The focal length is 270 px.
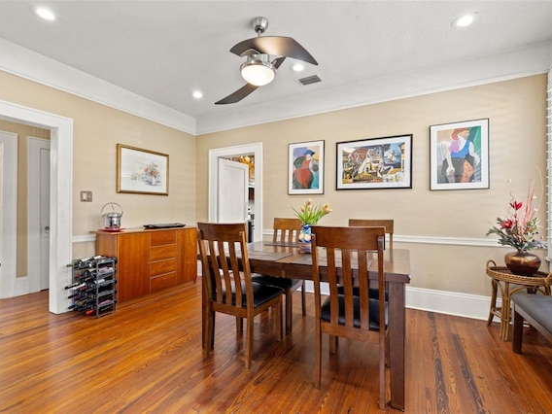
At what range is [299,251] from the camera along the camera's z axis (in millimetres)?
2438

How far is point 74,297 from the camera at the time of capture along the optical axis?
3162mm

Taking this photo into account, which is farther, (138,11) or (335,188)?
(335,188)

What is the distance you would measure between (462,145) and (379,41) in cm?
143

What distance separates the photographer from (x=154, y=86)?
366 cm

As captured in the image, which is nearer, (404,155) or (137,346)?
(137,346)

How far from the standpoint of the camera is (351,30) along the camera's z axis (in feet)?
8.11

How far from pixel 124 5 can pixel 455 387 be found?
12.1 feet

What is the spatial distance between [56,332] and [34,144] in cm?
280

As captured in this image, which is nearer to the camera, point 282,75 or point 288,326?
point 288,326

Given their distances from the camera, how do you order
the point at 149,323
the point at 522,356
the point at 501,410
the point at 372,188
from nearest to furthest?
the point at 501,410 → the point at 522,356 → the point at 149,323 → the point at 372,188

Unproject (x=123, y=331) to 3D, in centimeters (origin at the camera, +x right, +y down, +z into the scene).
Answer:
(-145, 119, 262)

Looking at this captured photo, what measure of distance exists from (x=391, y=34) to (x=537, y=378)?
2931mm

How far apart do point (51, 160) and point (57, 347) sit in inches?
79.4

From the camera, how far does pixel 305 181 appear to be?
3.91 meters

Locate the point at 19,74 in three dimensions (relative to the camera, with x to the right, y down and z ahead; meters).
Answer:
(-2.60, -1.35, 2.80)

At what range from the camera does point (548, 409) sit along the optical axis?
158cm

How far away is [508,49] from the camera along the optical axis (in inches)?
108

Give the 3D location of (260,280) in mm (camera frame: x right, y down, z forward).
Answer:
(-144, 704, 2634)

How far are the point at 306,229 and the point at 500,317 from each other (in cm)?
195

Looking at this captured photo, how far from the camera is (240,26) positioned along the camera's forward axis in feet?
7.93

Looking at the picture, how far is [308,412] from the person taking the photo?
157 cm

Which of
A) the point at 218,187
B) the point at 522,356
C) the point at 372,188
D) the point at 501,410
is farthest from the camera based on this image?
the point at 218,187
